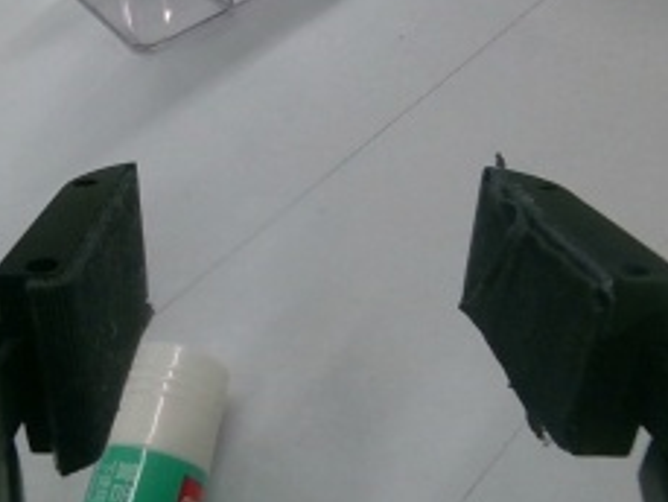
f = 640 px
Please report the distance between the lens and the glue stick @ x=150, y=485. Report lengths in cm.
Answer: 12.6cm.
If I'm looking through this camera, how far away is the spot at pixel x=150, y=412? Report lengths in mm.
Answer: 135mm.
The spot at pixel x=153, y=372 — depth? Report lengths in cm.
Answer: 14.1cm.
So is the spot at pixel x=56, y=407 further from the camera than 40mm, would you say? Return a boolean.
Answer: True
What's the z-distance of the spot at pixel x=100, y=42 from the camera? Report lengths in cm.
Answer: 23.7cm.
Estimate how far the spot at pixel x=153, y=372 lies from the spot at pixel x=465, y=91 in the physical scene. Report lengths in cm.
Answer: 15.5cm.
